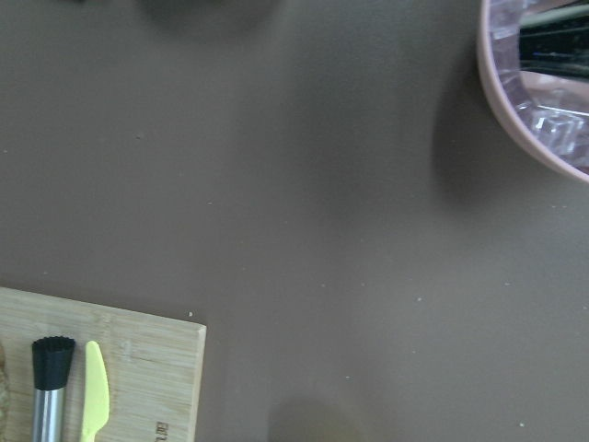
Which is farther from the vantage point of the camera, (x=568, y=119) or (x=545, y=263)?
(x=545, y=263)

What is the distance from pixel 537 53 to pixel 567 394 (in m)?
0.260

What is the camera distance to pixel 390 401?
0.350 m

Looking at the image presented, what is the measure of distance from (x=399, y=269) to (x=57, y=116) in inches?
12.82

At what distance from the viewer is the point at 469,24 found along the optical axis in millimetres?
330

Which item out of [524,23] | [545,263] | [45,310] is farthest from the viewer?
[45,310]

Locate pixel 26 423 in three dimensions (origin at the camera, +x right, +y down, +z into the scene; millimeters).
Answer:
(-241, 182, 378)

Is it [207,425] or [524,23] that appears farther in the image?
[207,425]

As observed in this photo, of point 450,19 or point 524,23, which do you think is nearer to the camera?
point 524,23

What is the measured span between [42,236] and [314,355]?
265 millimetres

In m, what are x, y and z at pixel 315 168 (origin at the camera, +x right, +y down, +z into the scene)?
(0.016, -0.042, 0.350)

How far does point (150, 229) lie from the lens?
1.218 ft

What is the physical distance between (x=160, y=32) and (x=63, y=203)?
17.2 cm

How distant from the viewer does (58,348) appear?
13.55 inches

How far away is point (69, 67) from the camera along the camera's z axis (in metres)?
0.374

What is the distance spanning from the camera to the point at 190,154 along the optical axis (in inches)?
14.32

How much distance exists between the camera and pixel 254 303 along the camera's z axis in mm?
362

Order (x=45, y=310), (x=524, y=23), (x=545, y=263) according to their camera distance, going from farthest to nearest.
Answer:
(x=45, y=310), (x=545, y=263), (x=524, y=23)

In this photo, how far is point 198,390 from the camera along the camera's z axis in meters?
0.367

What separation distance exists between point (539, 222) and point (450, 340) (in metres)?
0.115

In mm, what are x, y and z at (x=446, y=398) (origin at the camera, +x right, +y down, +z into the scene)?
(122, 145, 344)

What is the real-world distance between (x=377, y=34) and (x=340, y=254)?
0.179 metres

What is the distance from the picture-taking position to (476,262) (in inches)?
13.26
